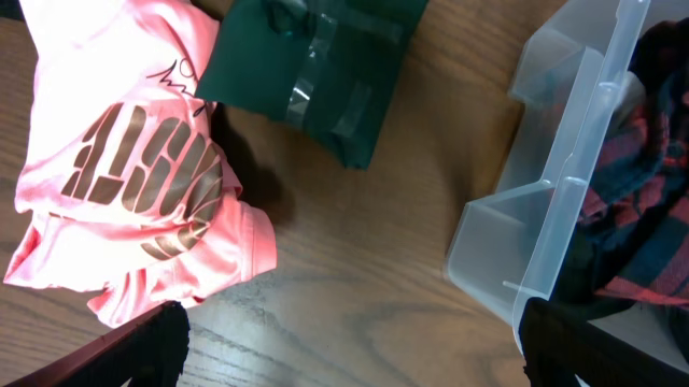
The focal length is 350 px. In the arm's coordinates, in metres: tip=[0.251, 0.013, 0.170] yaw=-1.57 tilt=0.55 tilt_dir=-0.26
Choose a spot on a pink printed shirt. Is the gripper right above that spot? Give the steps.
Pink printed shirt: at (128, 184)
Going straight down, the gripper lands at: (309, 253)
Gap right in the picture ≈ -0.111 m
Gap up in the picture ≈ 0.046 m
Picture right, in the arm's axes = (cos(yaw), sin(yaw)) = (cos(-1.57), sin(-1.57)) = (0.001, -1.000)
Picture up, in the arm's axes = (-sin(yaw), cos(yaw)) = (1.000, 0.001)
Move = gap right × picture right + gap up × picture up = -0.111 × (0.001, -1.000) + 0.046 × (1.000, 0.001) = (0.046, 0.111) m
New position = tip + move = (0.251, 0.013) + (0.046, 0.111) = (0.297, 0.124) m
Distance to move = √(0.046² + 0.111²) = 0.120 m
Lined up (within 0.02 m)? 0.120 ≥ 0.02, so no
